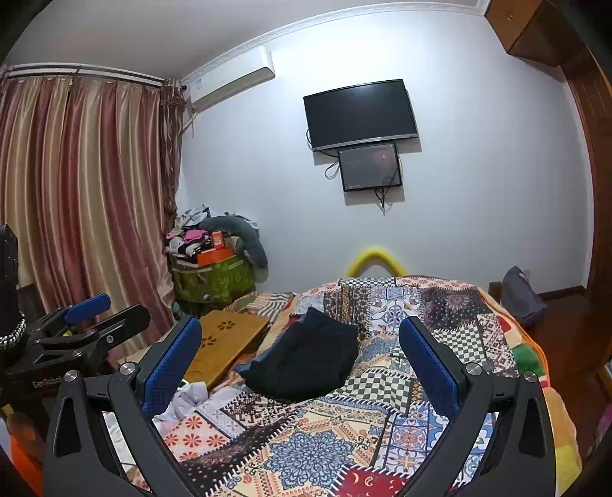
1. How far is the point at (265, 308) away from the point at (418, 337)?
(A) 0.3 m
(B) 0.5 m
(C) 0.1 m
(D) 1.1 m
D
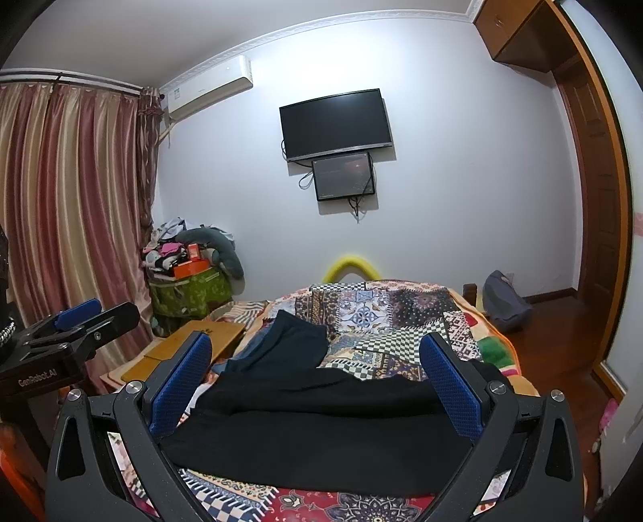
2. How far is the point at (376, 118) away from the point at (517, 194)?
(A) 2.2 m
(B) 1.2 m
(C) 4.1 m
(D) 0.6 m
B
